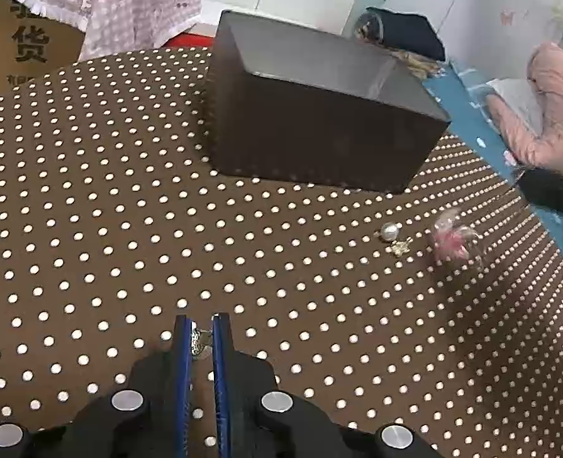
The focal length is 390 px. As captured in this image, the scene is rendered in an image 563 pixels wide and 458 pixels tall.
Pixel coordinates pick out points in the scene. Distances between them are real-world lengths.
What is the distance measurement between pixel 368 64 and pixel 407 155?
6.7cm

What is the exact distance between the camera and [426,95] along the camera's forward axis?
0.25 metres

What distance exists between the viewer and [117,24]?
651mm

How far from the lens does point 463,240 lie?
274 mm

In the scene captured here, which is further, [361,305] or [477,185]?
[477,185]

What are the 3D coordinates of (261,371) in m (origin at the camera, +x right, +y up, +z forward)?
(-0.004, -0.035, 0.092)

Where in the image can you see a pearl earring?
[200,342]

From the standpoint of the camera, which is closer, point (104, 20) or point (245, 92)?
point (245, 92)

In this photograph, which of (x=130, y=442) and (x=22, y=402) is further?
(x=22, y=402)

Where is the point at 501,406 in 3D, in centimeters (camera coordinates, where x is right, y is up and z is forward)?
(13.7, -10.3, 18.9)

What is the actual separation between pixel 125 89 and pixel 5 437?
0.822 feet

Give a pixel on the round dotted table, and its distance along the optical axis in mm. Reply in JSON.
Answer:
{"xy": [15, 248], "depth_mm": 147}

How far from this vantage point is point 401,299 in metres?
0.21

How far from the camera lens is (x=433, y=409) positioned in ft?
0.57

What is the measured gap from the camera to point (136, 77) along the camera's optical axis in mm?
264

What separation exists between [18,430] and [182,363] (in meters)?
0.04

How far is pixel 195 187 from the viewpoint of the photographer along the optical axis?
21.1 cm

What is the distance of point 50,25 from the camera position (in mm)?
689

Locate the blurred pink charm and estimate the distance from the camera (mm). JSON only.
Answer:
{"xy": [452, 241], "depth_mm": 267}

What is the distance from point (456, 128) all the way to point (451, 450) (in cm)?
122.5
